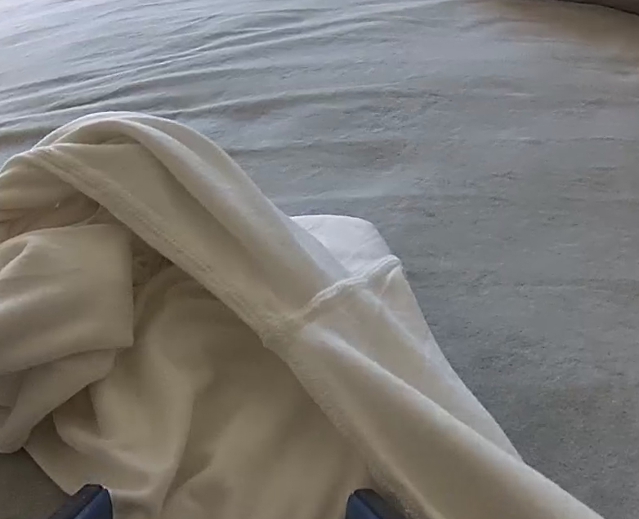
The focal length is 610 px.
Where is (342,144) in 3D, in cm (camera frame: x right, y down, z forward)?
(1.4, -6.4, 33.5)

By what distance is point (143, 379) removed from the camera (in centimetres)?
17.9

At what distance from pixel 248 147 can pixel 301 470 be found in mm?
212

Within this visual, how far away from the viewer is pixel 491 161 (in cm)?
31.2

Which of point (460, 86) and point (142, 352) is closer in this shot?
point (142, 352)

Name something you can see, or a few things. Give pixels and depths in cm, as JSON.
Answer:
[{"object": "grey bed sheet", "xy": [548, 179], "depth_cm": 29.8}, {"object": "crumpled cream garment", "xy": [157, 334], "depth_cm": 18.8}]

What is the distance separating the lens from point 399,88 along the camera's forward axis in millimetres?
389

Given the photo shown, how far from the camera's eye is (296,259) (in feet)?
0.61

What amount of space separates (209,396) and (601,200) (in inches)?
8.44

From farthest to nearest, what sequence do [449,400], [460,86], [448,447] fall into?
[460,86] → [449,400] → [448,447]

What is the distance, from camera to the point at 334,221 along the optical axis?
0.802 feet

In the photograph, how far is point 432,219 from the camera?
0.27 meters

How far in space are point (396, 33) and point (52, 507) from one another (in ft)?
1.46

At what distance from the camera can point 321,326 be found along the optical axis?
164 millimetres

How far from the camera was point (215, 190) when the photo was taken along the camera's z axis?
18.9 cm

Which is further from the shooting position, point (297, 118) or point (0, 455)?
point (297, 118)

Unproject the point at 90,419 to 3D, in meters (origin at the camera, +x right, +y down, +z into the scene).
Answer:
(-0.070, 0.048, 0.173)

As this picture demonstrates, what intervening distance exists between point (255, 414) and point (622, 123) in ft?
0.98
